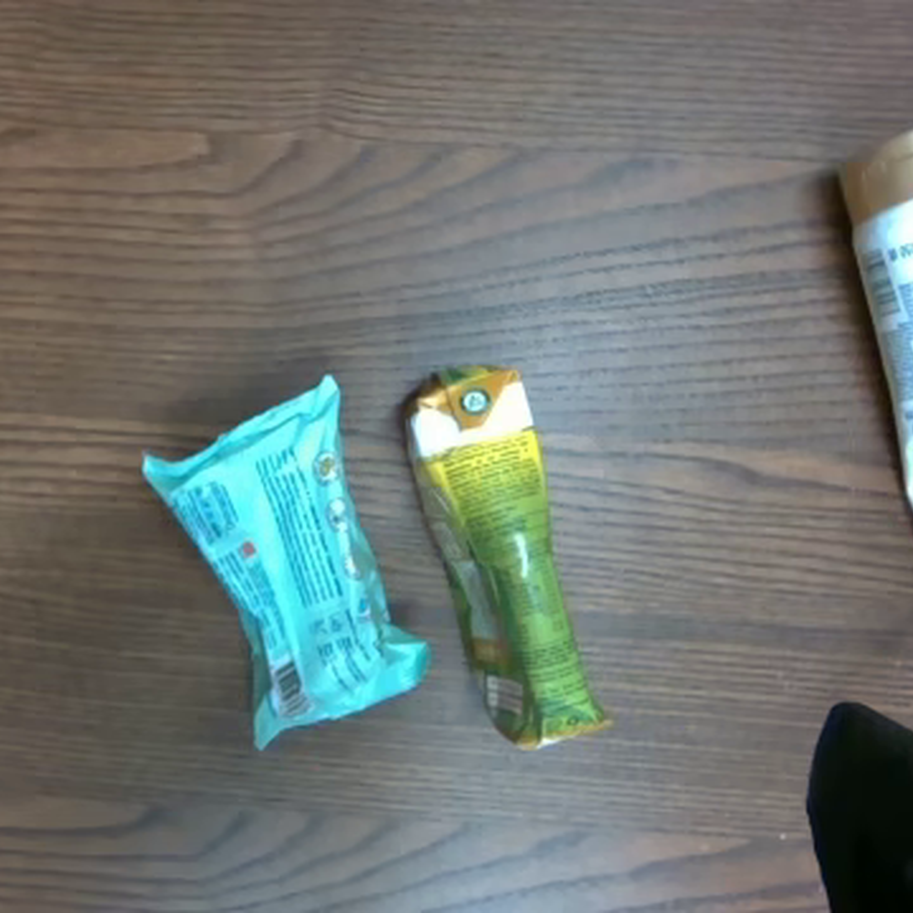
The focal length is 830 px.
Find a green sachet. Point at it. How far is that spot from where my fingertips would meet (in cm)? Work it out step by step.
Where the fingertips would meet: pixel (356, 751), depth ≈ 9.5 cm
Green sachet: pixel (500, 551), depth ≈ 28.5 cm
Ahead = object depth - fingertip depth = 28.5 - 9.5 = 19.0 cm
Right of the fingertips ≈ 4.8 cm
Down from the fingertips ≈ -0.2 cm
Distance = sqrt(ahead^2 + right^2 + down^2) = sqrt(19.0^2 + 4.8^2 + (-0.2)^2) = 19.6 cm
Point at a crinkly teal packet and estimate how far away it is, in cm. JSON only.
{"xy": [287, 564], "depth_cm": 31.5}
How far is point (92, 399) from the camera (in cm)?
34.7
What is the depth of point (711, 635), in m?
0.34
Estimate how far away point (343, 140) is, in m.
0.35
